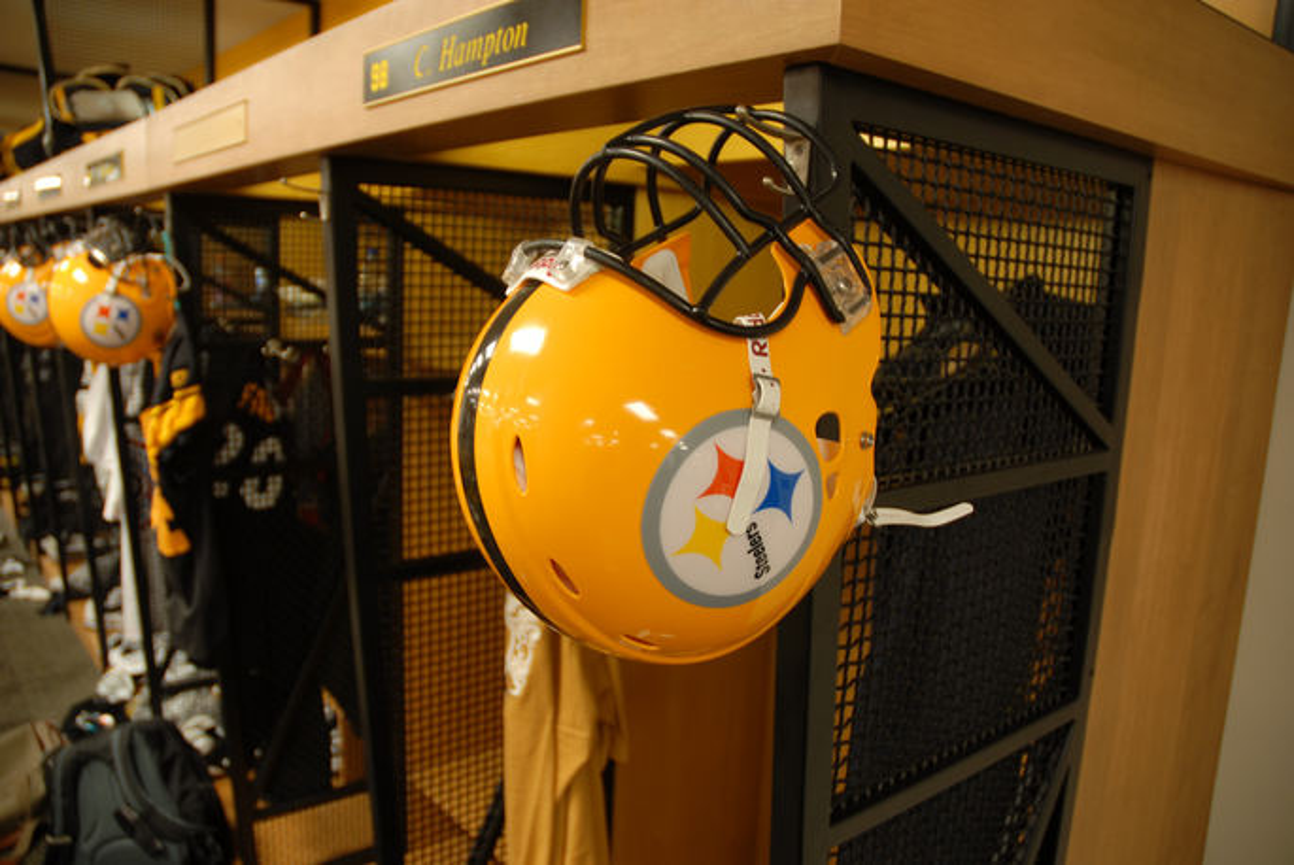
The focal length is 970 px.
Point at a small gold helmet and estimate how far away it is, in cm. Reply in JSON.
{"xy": [112, 301], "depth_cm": 161.3}
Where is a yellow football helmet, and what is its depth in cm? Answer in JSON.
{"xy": [675, 395], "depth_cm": 62.0}
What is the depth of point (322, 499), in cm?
204.0
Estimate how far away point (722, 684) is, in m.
1.614
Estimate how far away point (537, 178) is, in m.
1.391
